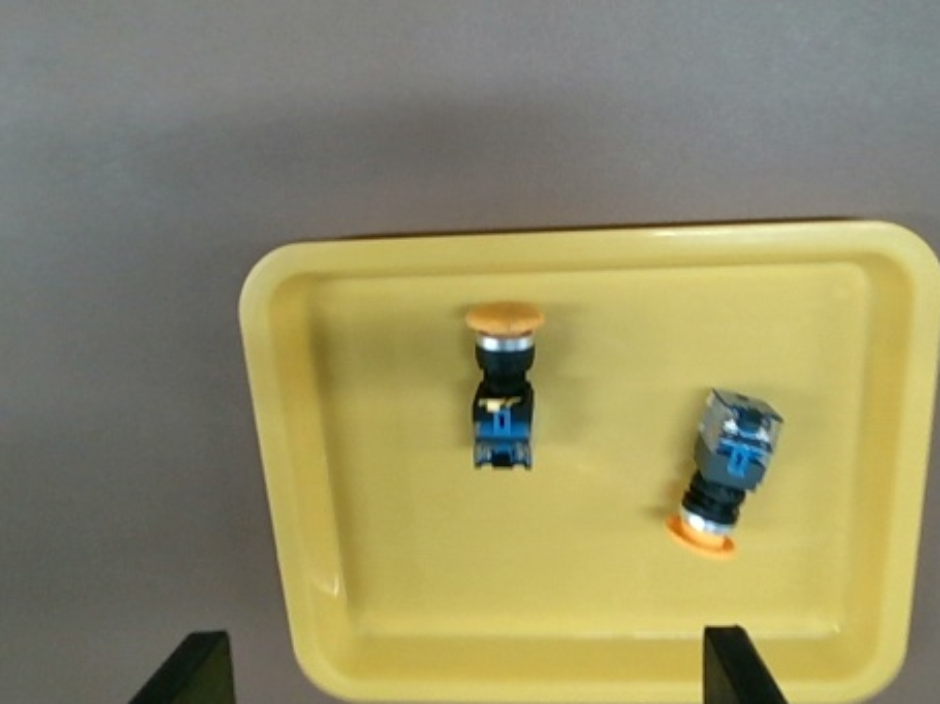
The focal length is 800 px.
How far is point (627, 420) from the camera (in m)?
0.422
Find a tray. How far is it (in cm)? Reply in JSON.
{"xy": [352, 616], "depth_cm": 47.2}
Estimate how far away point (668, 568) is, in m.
0.448
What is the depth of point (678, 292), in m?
0.398
